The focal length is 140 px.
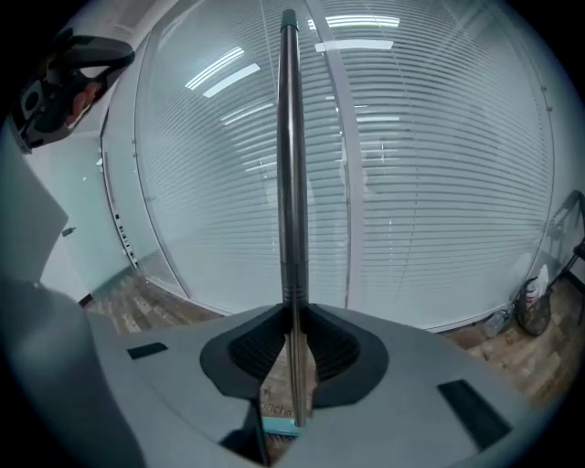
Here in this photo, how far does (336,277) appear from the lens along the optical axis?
0.420 m

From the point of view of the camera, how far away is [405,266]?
335 mm

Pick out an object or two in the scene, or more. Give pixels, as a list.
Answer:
- pole [290,182]

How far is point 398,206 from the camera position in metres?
0.288

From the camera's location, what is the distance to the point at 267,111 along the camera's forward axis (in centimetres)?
29.1

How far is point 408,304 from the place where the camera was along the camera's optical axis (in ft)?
1.237

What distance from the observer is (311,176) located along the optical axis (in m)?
0.332

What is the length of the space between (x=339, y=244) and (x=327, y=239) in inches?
1.42

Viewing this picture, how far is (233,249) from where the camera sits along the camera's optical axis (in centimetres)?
50.9

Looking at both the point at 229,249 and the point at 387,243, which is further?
the point at 229,249

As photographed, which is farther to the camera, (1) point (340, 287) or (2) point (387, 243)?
(1) point (340, 287)

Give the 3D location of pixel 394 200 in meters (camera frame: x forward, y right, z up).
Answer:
(0.286, 0.242, 0.084)

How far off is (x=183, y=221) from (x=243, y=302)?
48.3 centimetres

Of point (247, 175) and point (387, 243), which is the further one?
point (247, 175)

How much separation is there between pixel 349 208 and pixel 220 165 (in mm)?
413

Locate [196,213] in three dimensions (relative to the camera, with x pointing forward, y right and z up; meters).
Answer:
(0.494, -0.399, 0.090)

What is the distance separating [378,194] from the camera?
0.293 meters

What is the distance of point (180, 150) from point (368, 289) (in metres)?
0.855
